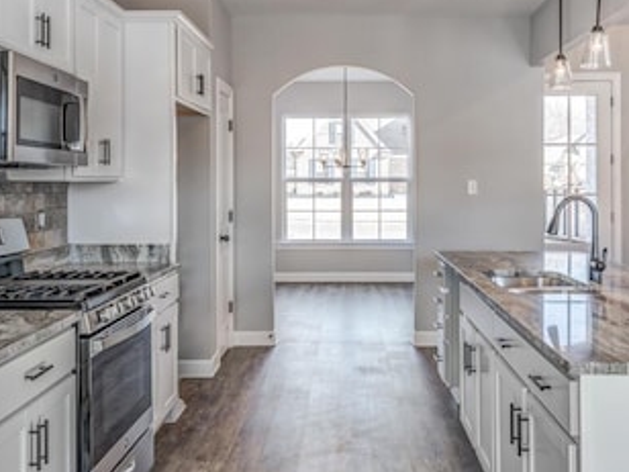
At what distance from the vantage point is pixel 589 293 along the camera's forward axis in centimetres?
268

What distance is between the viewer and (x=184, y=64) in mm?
3988

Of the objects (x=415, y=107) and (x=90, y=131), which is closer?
(x=90, y=131)

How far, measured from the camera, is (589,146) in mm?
6854

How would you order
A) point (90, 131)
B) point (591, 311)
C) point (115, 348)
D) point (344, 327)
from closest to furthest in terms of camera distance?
point (591, 311)
point (115, 348)
point (90, 131)
point (344, 327)

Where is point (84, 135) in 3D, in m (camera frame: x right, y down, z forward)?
(-1.05, -0.47, 3.04)

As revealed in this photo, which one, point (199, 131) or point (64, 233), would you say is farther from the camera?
point (199, 131)

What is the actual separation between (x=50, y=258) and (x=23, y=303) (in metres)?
1.20

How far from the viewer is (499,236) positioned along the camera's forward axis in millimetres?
5560

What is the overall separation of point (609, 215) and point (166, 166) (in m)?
4.99

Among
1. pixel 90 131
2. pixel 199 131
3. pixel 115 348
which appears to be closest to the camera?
pixel 115 348

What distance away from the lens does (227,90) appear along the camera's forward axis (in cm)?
516

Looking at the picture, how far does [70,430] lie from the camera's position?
7.98 feet

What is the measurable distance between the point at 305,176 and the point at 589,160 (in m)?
3.74

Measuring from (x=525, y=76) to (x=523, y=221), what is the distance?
1242 mm

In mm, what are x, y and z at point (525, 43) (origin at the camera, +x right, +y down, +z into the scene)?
(1802, -1638, 5394)

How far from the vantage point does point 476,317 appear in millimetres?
3060

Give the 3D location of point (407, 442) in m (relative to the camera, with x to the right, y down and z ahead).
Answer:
(0.49, 1.07, 3.52)

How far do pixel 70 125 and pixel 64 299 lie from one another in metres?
0.83

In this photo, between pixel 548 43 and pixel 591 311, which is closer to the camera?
pixel 591 311

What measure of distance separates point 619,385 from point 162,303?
2408 millimetres

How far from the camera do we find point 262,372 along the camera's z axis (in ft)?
15.8

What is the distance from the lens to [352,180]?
29.3ft
